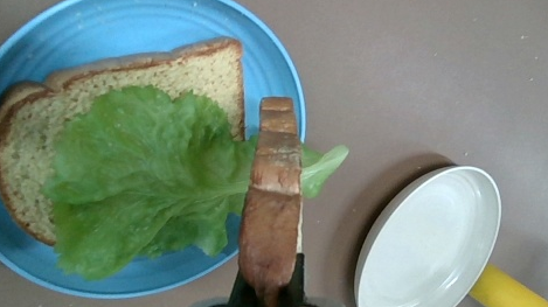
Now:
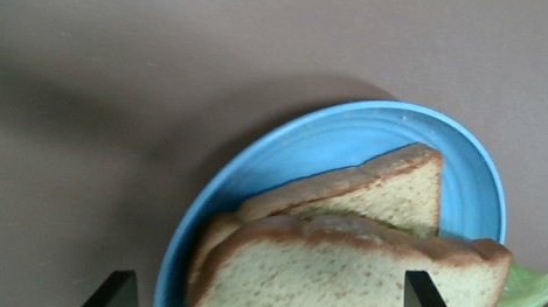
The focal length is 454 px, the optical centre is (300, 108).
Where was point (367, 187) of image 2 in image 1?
[169, 63]
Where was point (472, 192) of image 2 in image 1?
[275, 76]
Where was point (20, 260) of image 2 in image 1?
out of view
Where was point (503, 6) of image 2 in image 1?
out of view
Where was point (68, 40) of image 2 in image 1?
out of view
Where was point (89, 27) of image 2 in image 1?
out of view
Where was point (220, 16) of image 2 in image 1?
out of view
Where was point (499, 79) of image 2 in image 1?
out of view
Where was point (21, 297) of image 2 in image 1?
out of view
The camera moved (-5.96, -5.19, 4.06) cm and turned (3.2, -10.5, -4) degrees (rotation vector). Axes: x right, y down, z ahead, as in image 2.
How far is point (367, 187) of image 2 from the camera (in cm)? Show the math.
In image 1: (169, 63)
Lens distortion: small
Without the rotation = (169, 63) rotated by (-3.2, 10.5, 4) degrees = (258, 84)
Parallax in x = 258 - 367 = -109 px
Pixels from centre = 258 - 300 = -42 px
Depth = (focal length * move right - pixels from centre * move ahead) / parallax = (454 * (-5.96) - (-42) * 4.06) / (-109) = (-2705.84 - (-170.52)) / (-109) = -2535.32 / (-109) = 23.3 cm
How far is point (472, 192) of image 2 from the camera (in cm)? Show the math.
In image 1: (275, 76)
Lens distortion: small
Without the rotation = (275, 76) rotated by (-3.2, 10.5, 4) degrees = (360, 103)
Parallax in x = 360 - 472 = -112 px
Pixels from centre = 360 - 300 = 60 px
Depth = (focal length * move right - pixels from centre * move ahead) / parallax = (454 * (-5.96) - 60 * 4.06) / (-112) = (-2705.84 - 243.6) / (-112) = -2949.44 / (-112) = 26.3 cm
